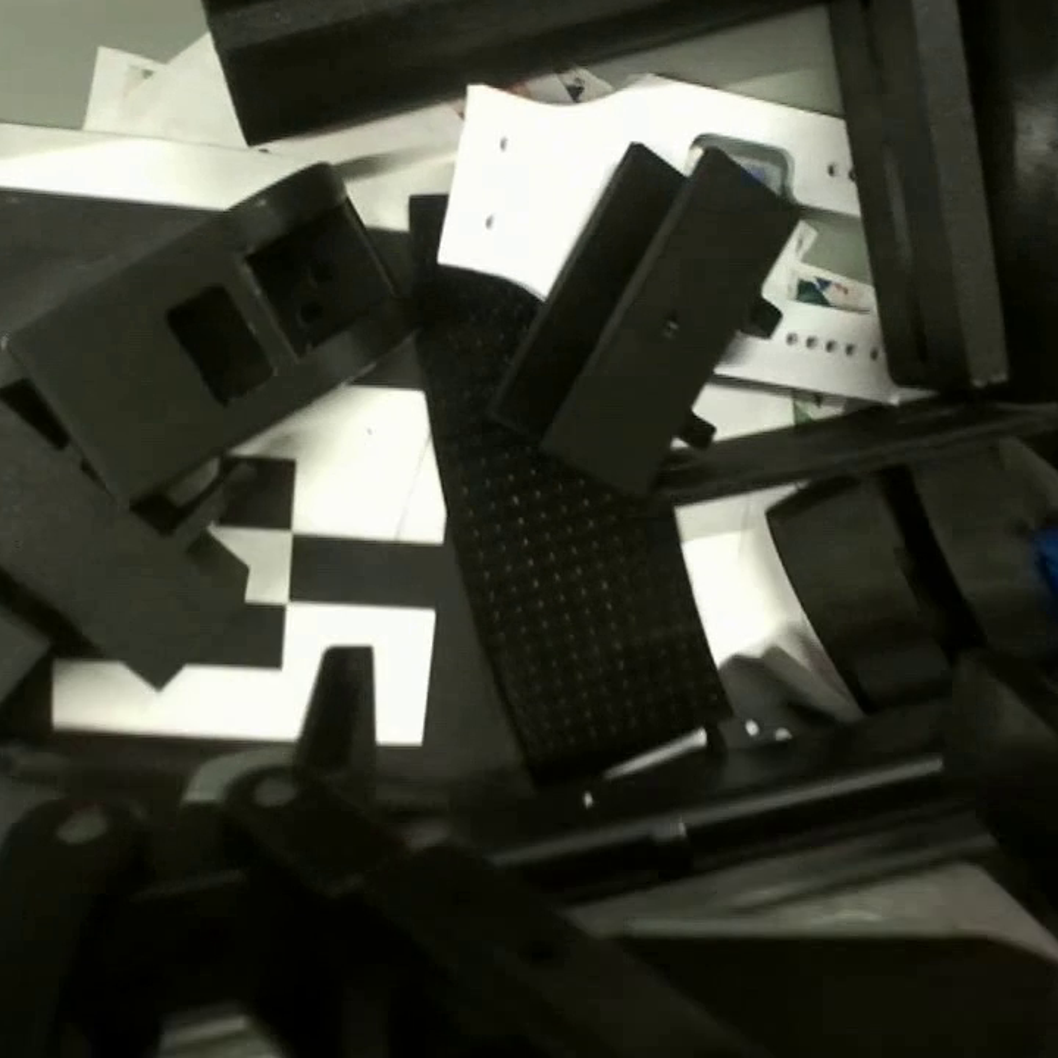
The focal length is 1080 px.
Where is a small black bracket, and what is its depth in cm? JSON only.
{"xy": [651, 306], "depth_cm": 24.8}
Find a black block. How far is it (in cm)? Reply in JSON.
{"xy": [253, 313], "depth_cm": 23.5}
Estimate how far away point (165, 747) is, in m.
0.31
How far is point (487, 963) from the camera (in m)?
0.08
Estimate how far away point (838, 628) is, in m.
0.32
